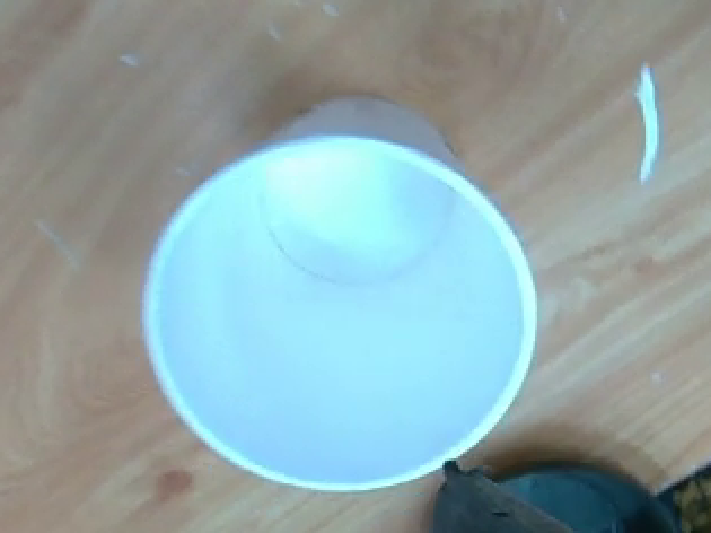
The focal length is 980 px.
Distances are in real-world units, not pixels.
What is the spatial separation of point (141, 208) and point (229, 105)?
0.048m

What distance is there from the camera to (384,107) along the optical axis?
0.306 meters

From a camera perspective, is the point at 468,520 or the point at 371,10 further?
the point at 371,10

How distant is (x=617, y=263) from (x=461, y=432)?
12.2 cm

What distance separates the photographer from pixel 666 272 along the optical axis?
33.7 cm

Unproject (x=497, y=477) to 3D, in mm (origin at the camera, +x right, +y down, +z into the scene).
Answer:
(51, 78, 366)

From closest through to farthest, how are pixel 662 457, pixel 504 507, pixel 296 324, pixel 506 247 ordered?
pixel 504 507, pixel 506 247, pixel 296 324, pixel 662 457

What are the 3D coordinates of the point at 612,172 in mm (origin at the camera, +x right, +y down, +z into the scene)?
(77, -28, 325)

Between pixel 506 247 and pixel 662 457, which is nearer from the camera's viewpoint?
pixel 506 247

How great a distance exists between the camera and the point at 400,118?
0.942ft

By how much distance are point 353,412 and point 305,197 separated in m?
0.093

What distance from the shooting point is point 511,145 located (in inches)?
12.74

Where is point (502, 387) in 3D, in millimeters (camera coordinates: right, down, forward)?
(33, 28, 234)

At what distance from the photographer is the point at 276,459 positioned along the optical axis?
0.794 feet

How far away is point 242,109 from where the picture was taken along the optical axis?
0.322 m

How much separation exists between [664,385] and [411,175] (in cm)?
11.4

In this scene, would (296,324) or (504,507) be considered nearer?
(504,507)

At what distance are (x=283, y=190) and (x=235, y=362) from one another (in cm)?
8.6

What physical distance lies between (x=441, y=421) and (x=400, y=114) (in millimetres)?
98

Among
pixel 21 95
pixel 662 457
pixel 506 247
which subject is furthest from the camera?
pixel 662 457

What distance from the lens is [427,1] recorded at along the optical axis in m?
0.309

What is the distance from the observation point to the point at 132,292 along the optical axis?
34.6 cm

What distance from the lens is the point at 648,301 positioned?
1.116ft
